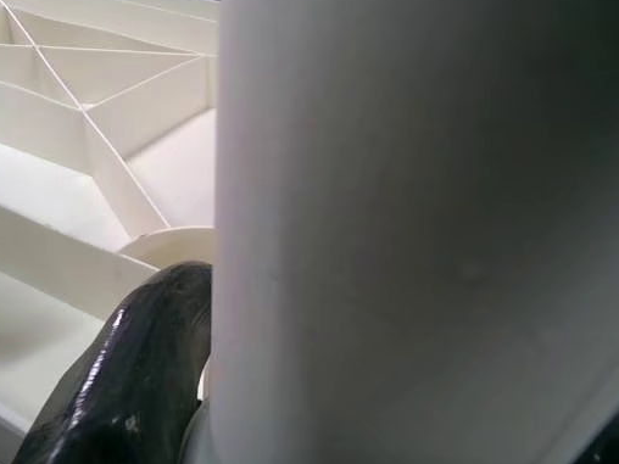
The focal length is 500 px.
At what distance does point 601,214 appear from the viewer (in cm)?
4.5

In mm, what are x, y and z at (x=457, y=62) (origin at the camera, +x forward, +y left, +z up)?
(41, -12, 14)

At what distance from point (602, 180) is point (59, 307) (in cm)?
16.5

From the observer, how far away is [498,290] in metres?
0.048

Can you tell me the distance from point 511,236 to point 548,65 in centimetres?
1.5

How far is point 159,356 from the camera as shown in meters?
0.062

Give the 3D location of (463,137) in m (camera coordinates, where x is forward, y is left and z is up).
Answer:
(0.043, -0.013, 0.008)

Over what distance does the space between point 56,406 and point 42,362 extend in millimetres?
104

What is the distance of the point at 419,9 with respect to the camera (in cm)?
4.0

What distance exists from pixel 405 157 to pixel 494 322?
0.019 meters

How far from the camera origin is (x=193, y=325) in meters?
0.070

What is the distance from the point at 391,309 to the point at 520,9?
2.9 cm

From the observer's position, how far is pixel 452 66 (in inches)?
1.61

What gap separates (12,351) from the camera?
146mm

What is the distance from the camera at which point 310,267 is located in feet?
0.158

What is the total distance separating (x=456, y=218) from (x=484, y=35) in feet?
0.051

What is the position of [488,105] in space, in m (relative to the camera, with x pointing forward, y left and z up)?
(0.042, -0.015, 0.011)

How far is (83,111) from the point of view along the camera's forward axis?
218 millimetres
